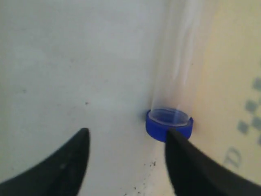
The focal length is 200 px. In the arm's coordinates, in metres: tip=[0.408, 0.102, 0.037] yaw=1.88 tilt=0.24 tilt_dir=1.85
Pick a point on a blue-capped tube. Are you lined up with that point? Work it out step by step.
Blue-capped tube: at (170, 124)
Where the gripper would land: (116, 111)
Error right in the image ~ 0.036 m
Error up in the image ~ -0.003 m
Image right, in the arm's axes = (cos(yaw), sin(yaw)) = (cos(1.88), sin(1.88)) = (-0.304, 0.953)
Image up, in the arm's axes = (-sin(yaw), cos(yaw)) = (-0.953, -0.304)
Move = error right * image right + error up * image up = 0.036 * (-0.304, 0.953) + (-0.003) * (-0.953, -0.304) = (-0.008, 0.035) m
New position = tip + move = (0.408, 0.102) + (-0.008, 0.035) = (0.400, 0.137) m
Length of the move = sqrt((-0.008)**2 + 0.035**2) = 0.036 m
Lined up (within 0.02 m)? 0.036 >= 0.02, so no
